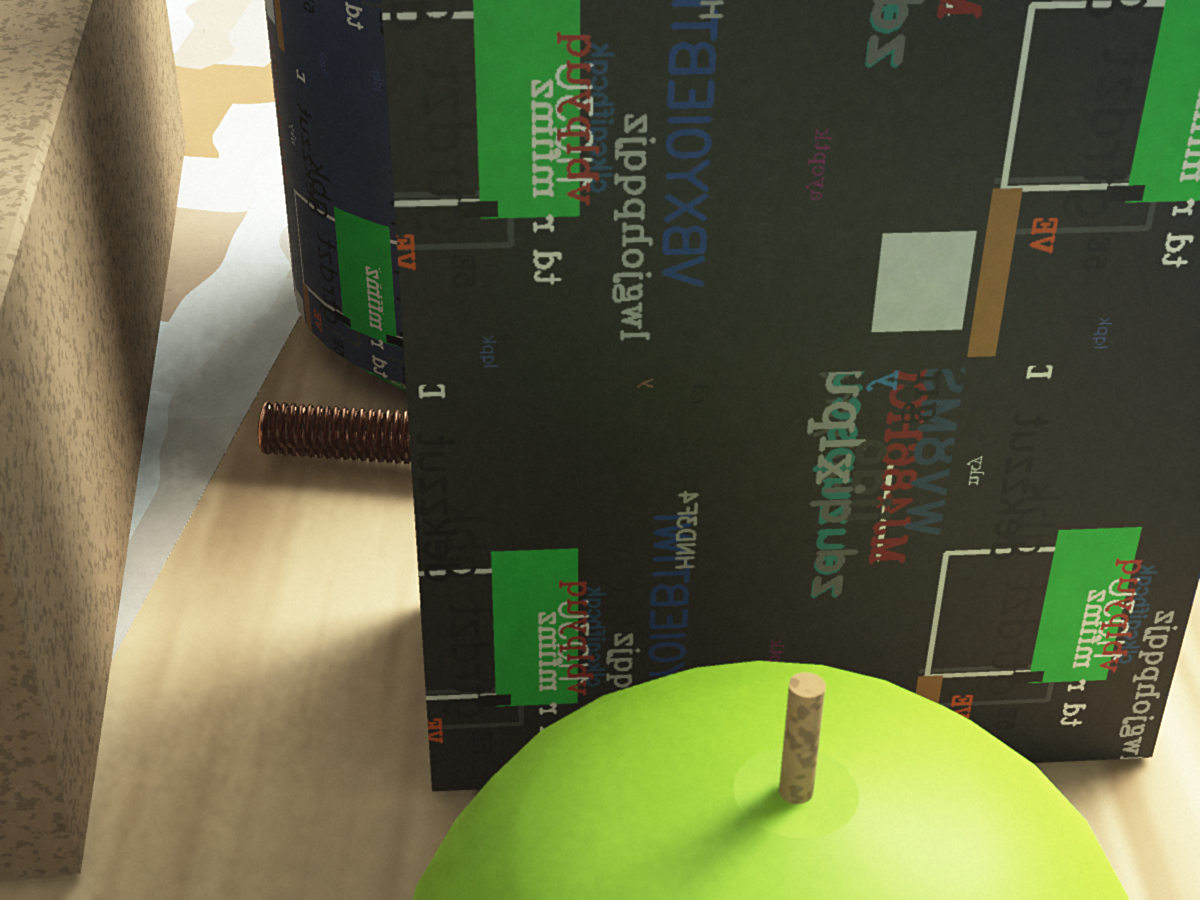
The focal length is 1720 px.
How far away does pixel [73, 789] sit from the point where this was shot?

approximately 18.8 cm

Tell me the distance from the viewpoint to pixel [372, 553].

approximately 23.7 cm

Compute the depth of pixel [1151, 522] in camera coordinates.

approximately 18.5 cm

What's the camera depth reading for pixel [244, 479]?

approximately 25.2 cm

What's the distance to pixel [552, 242] from the camera position?

approximately 16.0 cm

Which is more close to camera, pixel [160, 581] or pixel [1102, 577]?

pixel [1102, 577]

how far pixel [372, 553] from pixel [1102, 577]

approximately 9.9 cm

Can you estimate how far pixel [73, 789] is from pixel [1151, 522]?

approximately 12.0 cm

